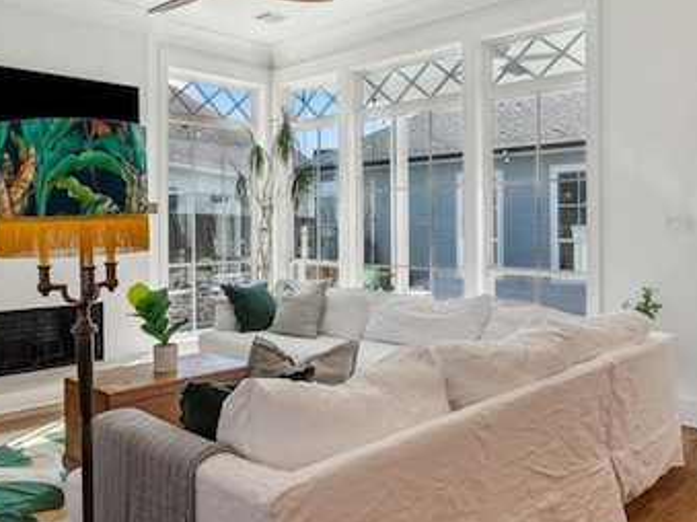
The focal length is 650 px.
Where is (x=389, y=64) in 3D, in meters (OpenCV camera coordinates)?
(0.36, -1.84, 6.11)

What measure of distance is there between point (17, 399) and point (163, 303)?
1.99 metres

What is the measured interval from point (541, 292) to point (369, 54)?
2.64m

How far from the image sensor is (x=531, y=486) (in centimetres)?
252

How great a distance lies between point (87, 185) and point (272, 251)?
5422mm

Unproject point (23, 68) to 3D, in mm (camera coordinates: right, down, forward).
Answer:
(-2535, -1500, 4760)

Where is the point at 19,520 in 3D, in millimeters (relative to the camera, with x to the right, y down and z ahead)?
(-1469, 1158, 2824)

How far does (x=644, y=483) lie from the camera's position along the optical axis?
333 centimetres

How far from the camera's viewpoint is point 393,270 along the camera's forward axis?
6.27 meters

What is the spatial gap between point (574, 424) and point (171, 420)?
1.95 metres

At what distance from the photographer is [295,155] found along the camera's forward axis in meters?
6.90

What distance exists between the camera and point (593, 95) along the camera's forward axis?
4.79 meters

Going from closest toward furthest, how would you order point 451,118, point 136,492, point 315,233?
point 136,492 < point 451,118 < point 315,233

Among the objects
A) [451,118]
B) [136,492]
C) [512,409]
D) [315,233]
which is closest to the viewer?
[136,492]

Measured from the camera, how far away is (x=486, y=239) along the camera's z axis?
5.50 meters

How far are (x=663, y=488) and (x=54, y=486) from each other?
3040 millimetres

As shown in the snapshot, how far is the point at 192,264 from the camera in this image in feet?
20.9

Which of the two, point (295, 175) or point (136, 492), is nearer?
point (136, 492)

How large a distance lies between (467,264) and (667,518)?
2.67m

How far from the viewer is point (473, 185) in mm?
5419

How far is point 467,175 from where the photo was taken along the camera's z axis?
17.9 ft

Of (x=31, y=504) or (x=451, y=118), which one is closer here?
(x=31, y=504)
